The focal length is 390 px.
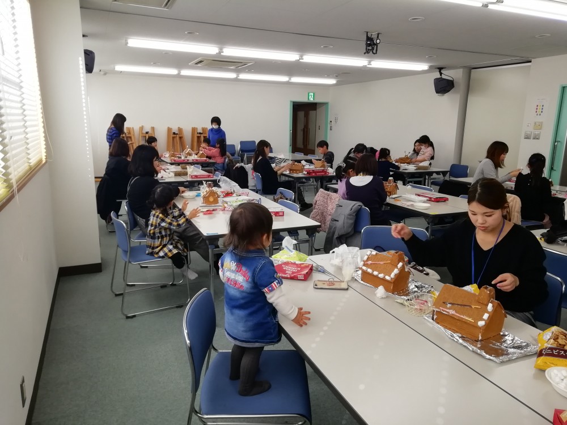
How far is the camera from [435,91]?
880cm

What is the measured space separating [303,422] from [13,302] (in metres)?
1.51

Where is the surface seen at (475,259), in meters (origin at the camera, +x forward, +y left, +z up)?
(2.02, -0.99, -0.24)

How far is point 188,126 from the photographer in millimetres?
11367

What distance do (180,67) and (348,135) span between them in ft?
18.3

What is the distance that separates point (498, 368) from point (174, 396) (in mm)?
1752

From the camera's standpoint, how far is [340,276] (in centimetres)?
215

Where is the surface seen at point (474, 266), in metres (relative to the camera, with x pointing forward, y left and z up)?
(2.02, -0.99, -0.28)

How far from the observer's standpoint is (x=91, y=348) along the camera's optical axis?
2.78m

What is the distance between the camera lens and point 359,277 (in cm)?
209

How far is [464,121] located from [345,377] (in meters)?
8.79

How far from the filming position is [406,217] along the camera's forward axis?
444 cm

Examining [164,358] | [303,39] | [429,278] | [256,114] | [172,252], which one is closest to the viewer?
[429,278]

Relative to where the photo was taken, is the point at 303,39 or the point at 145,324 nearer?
the point at 145,324

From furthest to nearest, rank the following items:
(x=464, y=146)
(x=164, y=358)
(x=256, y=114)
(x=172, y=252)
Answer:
(x=256, y=114)
(x=464, y=146)
(x=172, y=252)
(x=164, y=358)

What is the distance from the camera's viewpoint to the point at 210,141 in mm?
9523

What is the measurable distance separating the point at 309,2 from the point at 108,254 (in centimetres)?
366

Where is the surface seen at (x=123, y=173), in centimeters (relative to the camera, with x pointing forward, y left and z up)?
(515, 210, 52)

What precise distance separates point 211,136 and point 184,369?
7612mm

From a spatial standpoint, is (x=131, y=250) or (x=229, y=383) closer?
(x=229, y=383)

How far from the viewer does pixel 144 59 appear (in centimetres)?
789

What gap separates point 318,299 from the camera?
1.86 meters

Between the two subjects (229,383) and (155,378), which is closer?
(229,383)
